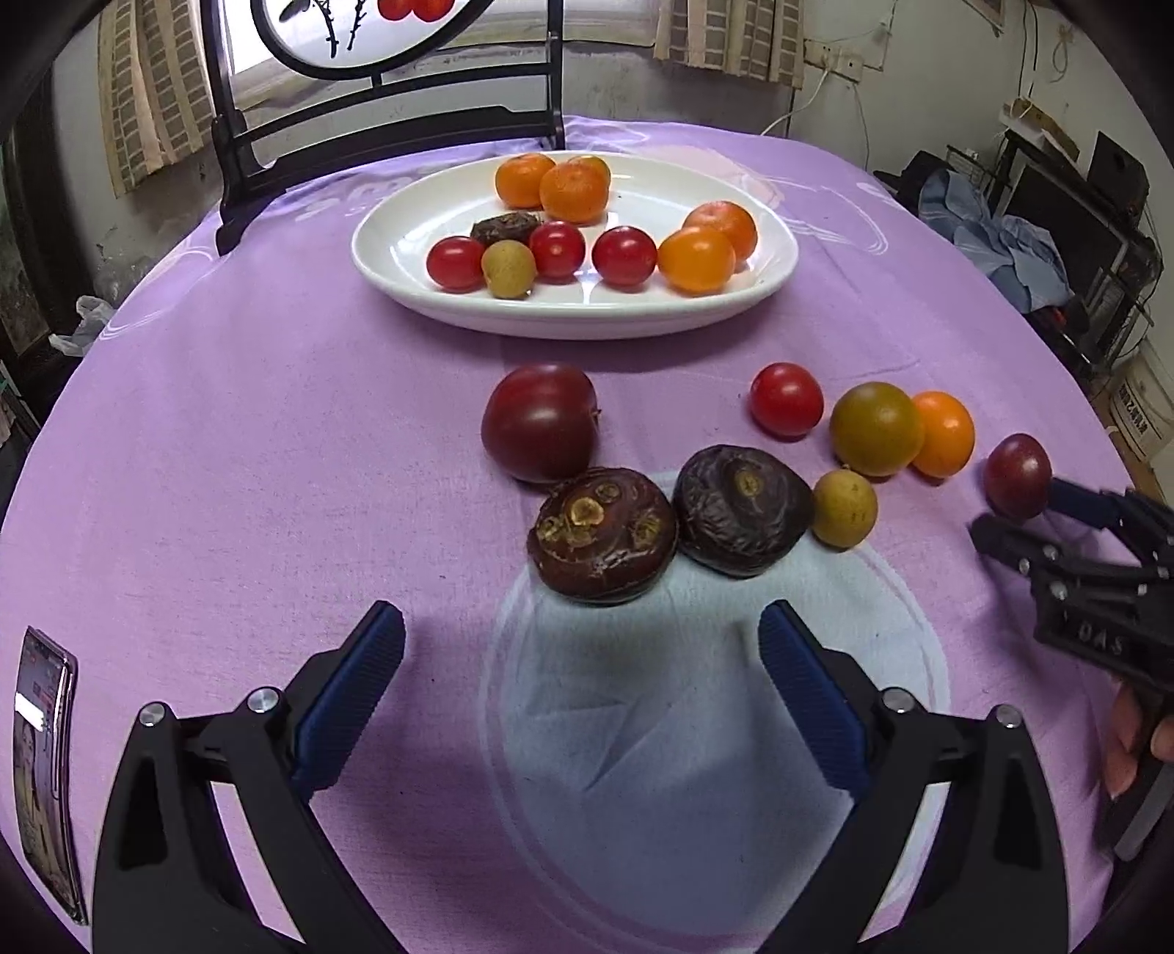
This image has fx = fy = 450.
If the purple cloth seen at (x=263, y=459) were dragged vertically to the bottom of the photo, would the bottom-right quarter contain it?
No.
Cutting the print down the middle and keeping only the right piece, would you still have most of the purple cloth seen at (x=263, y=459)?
No.
